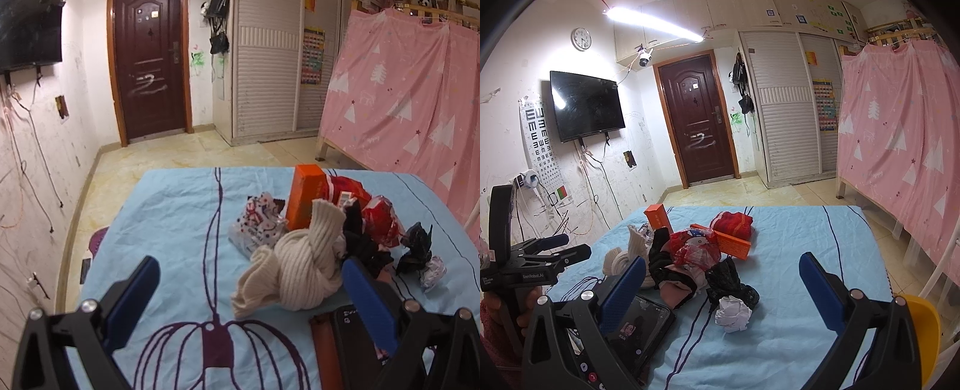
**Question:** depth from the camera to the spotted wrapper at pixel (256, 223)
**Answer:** 0.228 m

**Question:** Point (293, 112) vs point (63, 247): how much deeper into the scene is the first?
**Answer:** 1.320 m

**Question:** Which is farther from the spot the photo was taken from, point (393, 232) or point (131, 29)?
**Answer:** Point (131, 29)

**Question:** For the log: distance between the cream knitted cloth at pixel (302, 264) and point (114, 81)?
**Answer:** 2.606 m

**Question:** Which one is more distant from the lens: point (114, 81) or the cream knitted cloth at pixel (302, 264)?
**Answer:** Point (114, 81)

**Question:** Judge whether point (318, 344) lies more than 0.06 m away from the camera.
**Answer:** Yes

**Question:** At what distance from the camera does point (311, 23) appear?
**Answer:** 1.772 m

